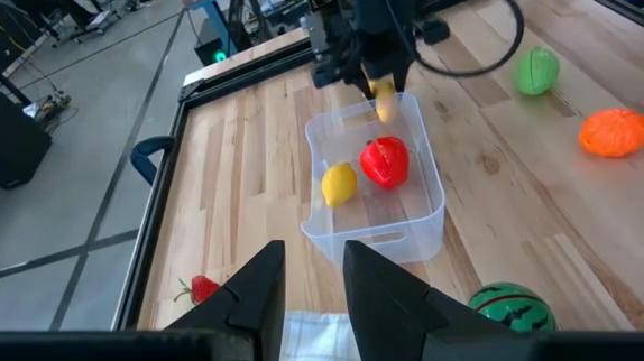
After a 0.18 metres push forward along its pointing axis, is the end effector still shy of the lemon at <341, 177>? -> Yes
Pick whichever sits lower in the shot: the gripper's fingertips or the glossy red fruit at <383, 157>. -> The gripper's fingertips
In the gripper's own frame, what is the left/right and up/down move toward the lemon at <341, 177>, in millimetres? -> 58 millimetres right, 82 millimetres down
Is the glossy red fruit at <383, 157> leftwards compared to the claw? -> No
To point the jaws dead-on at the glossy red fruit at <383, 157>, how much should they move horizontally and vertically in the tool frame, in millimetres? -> 105 millimetres right, 51 millimetres down
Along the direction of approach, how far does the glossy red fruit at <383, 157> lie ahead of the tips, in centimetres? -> 33.6 centimetres
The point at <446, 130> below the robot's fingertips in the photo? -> No
